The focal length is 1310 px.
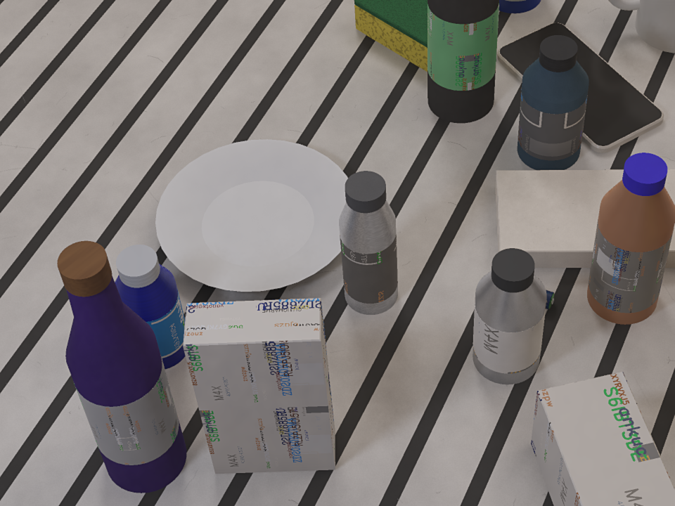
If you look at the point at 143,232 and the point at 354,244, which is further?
the point at 143,232

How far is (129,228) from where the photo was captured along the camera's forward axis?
110.8cm

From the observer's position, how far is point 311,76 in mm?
1215

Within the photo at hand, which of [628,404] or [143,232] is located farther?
[143,232]

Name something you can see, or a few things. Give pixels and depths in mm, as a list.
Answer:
- bottle (553,107): 1062 mm

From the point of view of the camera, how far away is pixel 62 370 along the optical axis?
3.340 feet

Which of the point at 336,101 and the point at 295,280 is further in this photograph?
the point at 336,101

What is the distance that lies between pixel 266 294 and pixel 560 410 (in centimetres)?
27.8

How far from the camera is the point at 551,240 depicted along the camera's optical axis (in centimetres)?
104.6

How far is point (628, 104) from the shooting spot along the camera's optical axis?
1.158m

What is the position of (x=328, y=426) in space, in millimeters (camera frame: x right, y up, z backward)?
(-6, -120, -902)

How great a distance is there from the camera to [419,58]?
3.949ft

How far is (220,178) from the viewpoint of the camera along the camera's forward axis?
3.695 feet

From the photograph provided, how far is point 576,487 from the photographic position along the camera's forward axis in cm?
84.9

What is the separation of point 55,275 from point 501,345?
37.9cm

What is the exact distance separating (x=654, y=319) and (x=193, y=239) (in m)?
0.378

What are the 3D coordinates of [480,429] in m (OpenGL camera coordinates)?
(0.106, -0.130, -0.964)

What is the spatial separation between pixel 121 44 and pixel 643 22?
0.493 metres
